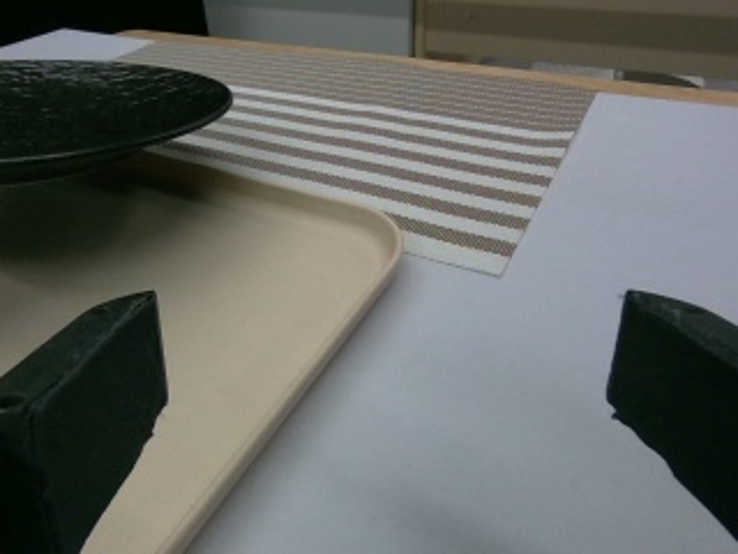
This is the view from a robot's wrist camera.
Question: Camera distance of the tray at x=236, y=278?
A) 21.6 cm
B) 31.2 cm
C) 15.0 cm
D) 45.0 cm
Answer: A) 21.6 cm

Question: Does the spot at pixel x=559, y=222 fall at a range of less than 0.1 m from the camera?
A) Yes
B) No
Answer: B) No

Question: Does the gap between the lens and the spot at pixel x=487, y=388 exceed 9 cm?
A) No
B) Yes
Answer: B) Yes

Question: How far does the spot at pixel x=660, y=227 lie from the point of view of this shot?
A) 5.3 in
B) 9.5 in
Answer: B) 9.5 in

